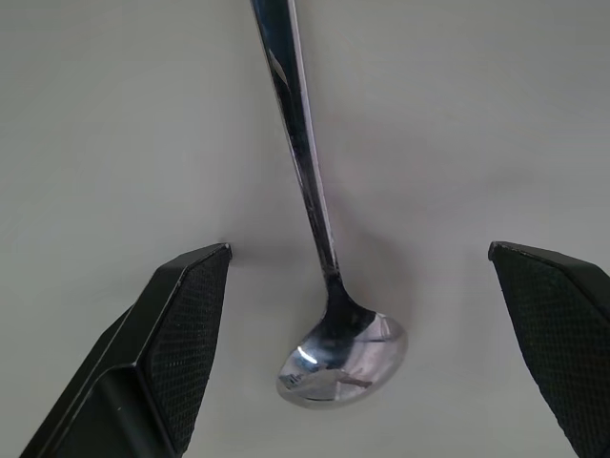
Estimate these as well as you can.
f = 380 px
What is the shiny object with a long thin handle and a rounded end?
It is a metal spoon.
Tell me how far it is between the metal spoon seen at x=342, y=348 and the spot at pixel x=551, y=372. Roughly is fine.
0.06 m
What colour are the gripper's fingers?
Black.
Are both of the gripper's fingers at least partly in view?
Yes, both are partly visible.
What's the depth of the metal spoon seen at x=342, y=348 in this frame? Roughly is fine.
0.12 m
